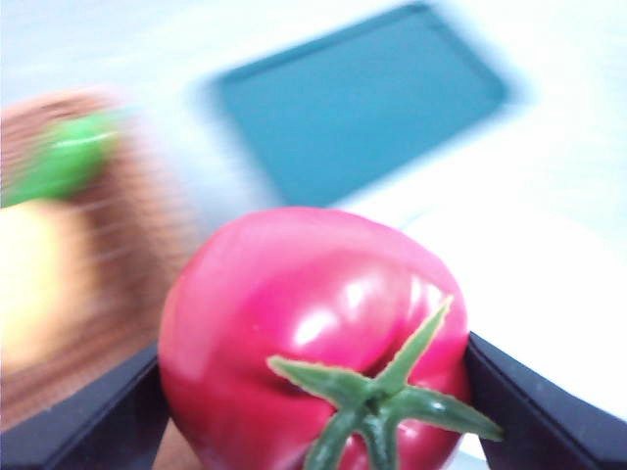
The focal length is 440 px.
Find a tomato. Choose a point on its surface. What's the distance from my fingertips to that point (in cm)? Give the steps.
Where the fingertips would meet: at (324, 342), depth ≈ 12.3 cm
Tomato: at (320, 286), depth ≈ 9.7 cm
Ahead = object depth − fingertip depth = 9.7 − 12.3 = -2.6 cm
Right of the fingertips ≈ -0.1 cm
Down from the fingertips ≈ -1.8 cm
Straight-line distance = √(ahead² + right² + down²) = √((-2.6)² + (-0.1)² + (-1.8)²) = 3.2 cm
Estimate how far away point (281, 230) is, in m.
0.110
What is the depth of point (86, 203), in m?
0.324
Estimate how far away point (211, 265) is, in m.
0.108
